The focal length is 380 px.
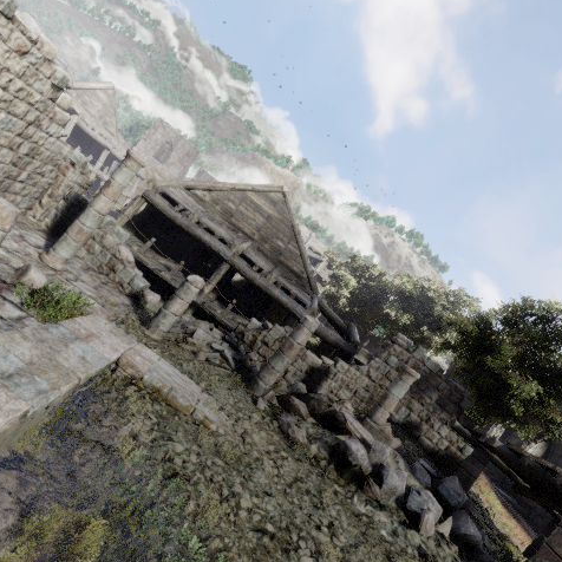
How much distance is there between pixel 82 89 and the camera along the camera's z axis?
1088 inches

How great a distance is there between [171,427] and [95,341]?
2.29 m

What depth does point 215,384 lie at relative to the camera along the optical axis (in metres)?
10.1

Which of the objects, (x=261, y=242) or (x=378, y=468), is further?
(x=261, y=242)

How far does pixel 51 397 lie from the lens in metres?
4.91

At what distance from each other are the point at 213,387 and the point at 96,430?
412cm

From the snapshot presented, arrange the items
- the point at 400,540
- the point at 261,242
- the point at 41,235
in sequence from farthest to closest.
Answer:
the point at 261,242
the point at 41,235
the point at 400,540

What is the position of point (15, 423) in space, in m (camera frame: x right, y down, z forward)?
(-3.07, 1.65, 4.28)

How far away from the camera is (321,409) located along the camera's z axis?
1113 centimetres

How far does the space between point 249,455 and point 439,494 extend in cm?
595

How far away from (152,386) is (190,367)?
7.82 ft

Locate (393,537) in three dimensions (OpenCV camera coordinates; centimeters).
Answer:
(235, 536, 780)

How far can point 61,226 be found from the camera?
13.2 metres

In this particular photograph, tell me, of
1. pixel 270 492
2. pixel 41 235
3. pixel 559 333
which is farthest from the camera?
pixel 559 333

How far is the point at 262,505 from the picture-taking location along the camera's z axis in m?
6.57

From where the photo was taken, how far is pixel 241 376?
1179 cm

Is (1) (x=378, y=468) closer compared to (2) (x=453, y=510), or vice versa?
(1) (x=378, y=468)

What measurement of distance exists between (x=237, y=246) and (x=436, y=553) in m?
11.8

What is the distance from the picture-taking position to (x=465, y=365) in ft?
47.7

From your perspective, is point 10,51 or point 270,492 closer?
point 270,492

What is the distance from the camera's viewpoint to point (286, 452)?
8733 mm

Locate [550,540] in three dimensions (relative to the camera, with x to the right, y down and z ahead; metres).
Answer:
(6.02, 5.80, 8.41)

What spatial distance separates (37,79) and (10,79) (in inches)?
29.8
